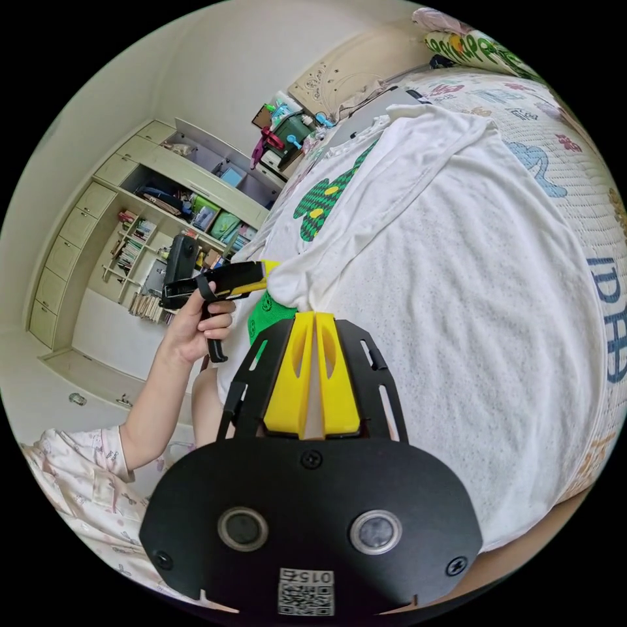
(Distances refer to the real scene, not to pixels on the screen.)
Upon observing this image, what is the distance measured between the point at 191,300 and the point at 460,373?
0.34 meters

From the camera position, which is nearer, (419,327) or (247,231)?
(419,327)

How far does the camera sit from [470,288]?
10.9 centimetres

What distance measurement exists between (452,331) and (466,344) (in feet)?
0.05

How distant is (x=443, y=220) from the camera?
5.65 inches

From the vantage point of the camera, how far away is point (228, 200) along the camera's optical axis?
2.62 meters

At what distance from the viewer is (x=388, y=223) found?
0.20m

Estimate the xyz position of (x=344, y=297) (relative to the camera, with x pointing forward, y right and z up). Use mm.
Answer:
(216, 41, 25)

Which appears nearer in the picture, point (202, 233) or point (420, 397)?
point (420, 397)

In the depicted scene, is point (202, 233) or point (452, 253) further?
point (202, 233)

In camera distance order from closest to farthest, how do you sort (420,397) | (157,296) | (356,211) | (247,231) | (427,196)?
(420,397)
(427,196)
(356,211)
(157,296)
(247,231)

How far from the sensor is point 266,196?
3306mm

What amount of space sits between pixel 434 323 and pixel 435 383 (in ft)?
0.15

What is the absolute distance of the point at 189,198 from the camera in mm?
2361

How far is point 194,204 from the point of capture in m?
2.41

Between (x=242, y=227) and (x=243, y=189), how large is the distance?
0.96 m

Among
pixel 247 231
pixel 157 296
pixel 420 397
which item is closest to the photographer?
pixel 420 397

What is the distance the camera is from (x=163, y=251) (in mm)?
2431

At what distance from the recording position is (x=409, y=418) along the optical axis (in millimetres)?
113

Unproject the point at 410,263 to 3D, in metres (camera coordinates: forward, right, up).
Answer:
(0.162, 0.100, 0.055)

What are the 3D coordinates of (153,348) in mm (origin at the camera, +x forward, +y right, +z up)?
(2555, -2804, -528)

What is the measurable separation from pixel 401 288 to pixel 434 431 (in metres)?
0.12

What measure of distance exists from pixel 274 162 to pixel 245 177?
1.25 metres
